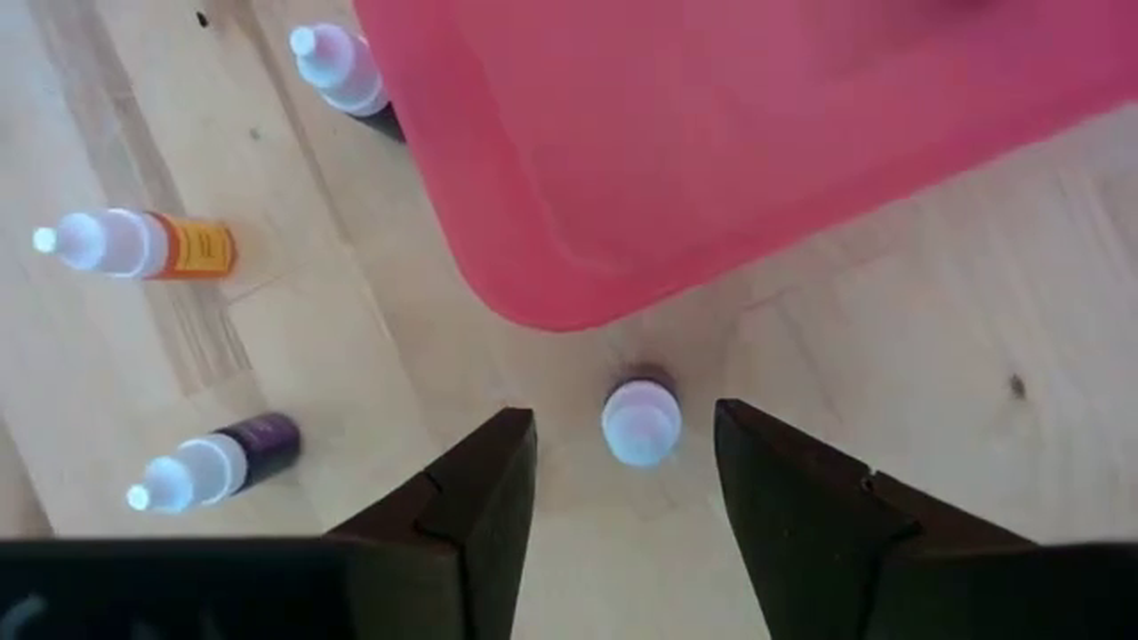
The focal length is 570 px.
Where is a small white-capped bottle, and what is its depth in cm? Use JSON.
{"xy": [125, 242], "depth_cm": 14.3}
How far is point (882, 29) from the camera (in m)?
0.142
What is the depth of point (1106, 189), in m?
0.138
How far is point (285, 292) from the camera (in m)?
0.173
